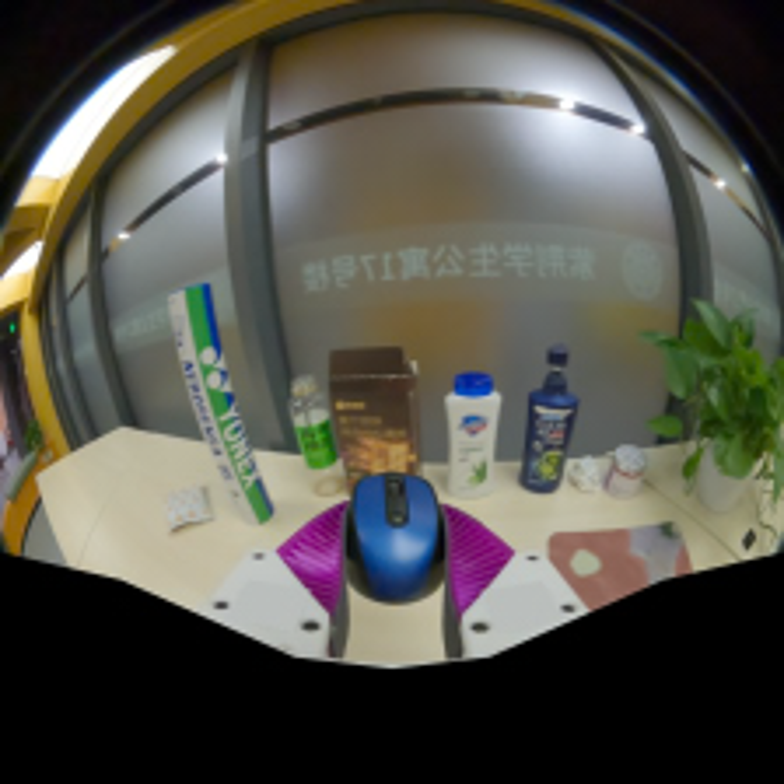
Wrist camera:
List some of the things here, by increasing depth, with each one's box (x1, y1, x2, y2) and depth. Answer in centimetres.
1. shuttlecock tube: [168, 284, 273, 522], 32.6 cm
2. small white jar: [606, 444, 648, 497], 36.9 cm
3. dark blue pump bottle: [518, 343, 581, 494], 39.5 cm
4. white bottle with blue cap: [444, 371, 500, 497], 41.3 cm
5. brown box: [329, 346, 420, 490], 43.7 cm
6. small white packet: [164, 486, 214, 532], 45.3 cm
7. green labeled plastic bottle: [290, 374, 346, 497], 46.2 cm

